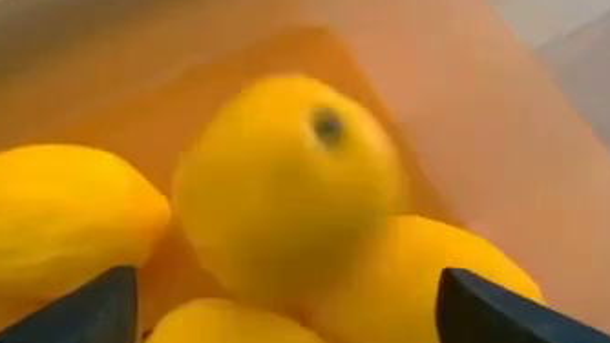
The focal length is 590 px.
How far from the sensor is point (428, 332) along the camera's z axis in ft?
0.511

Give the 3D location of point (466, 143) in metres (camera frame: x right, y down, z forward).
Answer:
(0.058, -0.010, 0.229)

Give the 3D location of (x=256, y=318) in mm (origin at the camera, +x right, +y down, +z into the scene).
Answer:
(-13, 40, 158)

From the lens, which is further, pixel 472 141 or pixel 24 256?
pixel 472 141

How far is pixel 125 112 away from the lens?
22.6 centimetres

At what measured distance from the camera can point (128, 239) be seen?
178 mm

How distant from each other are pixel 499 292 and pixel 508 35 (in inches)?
6.88

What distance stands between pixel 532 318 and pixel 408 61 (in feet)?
0.543

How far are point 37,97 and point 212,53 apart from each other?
0.233ft

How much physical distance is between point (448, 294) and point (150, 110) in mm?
155

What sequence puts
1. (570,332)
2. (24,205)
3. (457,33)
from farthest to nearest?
(457,33) > (24,205) > (570,332)

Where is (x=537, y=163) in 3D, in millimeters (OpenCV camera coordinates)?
(82, -3, 227)

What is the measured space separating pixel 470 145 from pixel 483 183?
16 mm

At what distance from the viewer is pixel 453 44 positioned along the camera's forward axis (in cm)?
24.8

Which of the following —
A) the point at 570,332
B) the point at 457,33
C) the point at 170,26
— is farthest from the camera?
the point at 457,33

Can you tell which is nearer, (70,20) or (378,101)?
(70,20)

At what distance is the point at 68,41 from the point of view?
20.6cm

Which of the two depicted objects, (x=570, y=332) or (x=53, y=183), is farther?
(x=53, y=183)

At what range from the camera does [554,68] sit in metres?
0.245

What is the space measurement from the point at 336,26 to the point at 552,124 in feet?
0.290

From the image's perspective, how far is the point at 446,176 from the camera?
223mm

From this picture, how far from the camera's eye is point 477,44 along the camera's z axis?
0.814 feet

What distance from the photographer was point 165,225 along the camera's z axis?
0.192 metres
